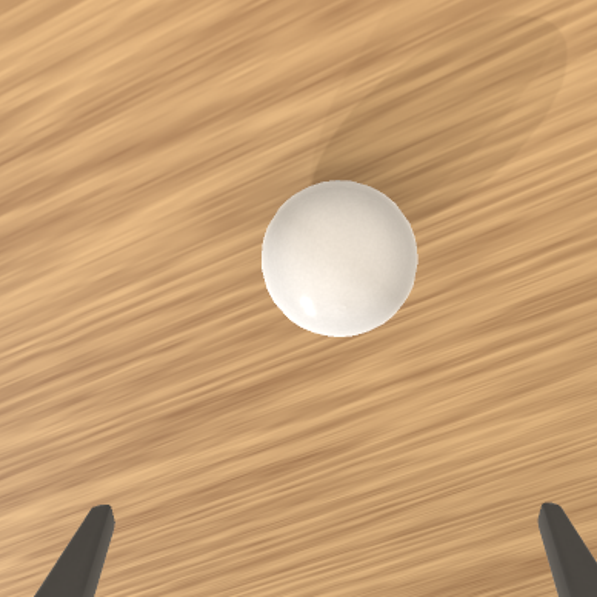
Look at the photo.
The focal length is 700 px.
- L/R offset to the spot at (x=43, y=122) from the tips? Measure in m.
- Left: 0.072 m
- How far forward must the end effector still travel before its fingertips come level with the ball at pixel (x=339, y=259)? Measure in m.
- Approximately 0.052 m
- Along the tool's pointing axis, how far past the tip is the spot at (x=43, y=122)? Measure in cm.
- Approximately 8.6 cm
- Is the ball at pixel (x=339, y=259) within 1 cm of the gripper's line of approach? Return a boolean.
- False
